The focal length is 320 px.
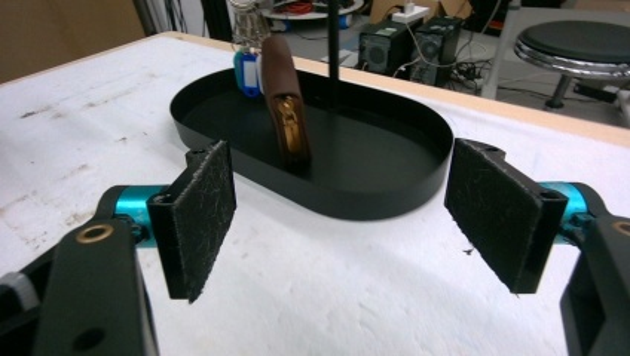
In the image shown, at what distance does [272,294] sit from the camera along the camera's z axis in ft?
0.648

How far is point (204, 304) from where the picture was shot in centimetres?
19.4

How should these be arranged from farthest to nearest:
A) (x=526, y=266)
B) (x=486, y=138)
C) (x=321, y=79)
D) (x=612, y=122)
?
1. (x=612, y=122)
2. (x=321, y=79)
3. (x=486, y=138)
4. (x=526, y=266)

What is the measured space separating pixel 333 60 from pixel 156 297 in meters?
0.259

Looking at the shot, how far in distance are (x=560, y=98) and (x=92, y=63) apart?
116.2cm

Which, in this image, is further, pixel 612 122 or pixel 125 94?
pixel 612 122

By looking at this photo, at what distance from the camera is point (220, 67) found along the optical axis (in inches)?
19.24

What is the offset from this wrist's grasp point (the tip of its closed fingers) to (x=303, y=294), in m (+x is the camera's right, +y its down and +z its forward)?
(-0.015, 0.065, 0.084)

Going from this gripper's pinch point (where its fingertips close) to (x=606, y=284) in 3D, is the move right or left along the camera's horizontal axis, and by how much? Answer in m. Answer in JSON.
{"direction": "right", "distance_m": 0.043}

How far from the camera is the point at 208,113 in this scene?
376mm

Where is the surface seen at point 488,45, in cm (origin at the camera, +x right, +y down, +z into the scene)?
(113.9, -87.1, 210.7)

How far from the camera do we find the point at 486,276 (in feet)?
0.650

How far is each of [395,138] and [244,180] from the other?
0.493 feet

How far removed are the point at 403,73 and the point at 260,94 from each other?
1341mm

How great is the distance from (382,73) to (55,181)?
4.740ft

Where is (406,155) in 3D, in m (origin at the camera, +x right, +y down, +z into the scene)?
(0.084, -0.021, 0.294)

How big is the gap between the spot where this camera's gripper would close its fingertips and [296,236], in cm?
12.6

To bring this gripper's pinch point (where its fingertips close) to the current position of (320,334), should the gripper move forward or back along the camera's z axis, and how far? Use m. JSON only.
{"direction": "forward", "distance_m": 0.065}

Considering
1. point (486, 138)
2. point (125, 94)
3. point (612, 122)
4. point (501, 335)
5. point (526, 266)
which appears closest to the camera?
point (526, 266)

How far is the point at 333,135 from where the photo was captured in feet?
1.069

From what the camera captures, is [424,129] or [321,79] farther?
[321,79]

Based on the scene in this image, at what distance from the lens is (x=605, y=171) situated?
0.870 feet

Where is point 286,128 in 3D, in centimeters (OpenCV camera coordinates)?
(-2.2, -3.8, 24.7)

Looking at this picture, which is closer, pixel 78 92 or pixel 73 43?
pixel 78 92

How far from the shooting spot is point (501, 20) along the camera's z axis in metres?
2.236

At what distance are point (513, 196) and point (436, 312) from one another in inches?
5.08

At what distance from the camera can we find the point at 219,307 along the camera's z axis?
0.632ft
